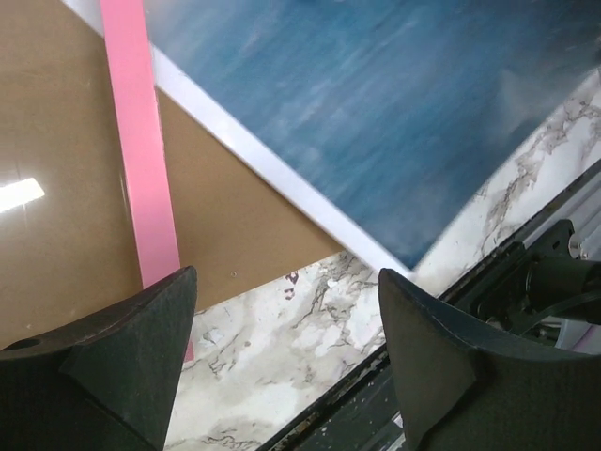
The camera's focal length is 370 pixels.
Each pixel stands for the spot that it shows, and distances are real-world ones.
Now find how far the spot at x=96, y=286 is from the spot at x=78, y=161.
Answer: 67 millimetres
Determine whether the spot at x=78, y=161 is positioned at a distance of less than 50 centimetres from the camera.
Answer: yes
